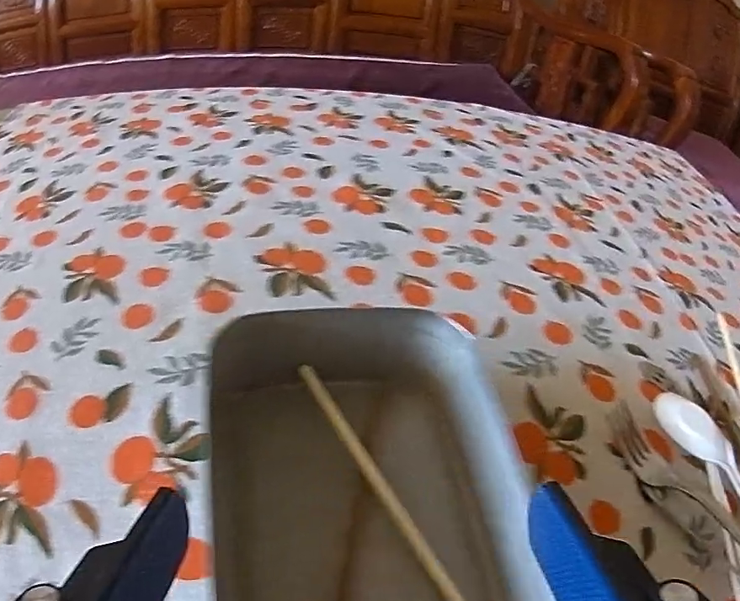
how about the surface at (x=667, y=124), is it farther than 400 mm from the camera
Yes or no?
Yes
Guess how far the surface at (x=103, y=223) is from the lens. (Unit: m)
Around 0.362 m
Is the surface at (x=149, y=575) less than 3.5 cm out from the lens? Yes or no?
No
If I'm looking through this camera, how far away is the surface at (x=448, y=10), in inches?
Around 44.7 in
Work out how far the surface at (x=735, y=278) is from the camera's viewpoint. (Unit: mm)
Around 454 mm
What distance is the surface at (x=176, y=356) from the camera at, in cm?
Around 27.6 cm
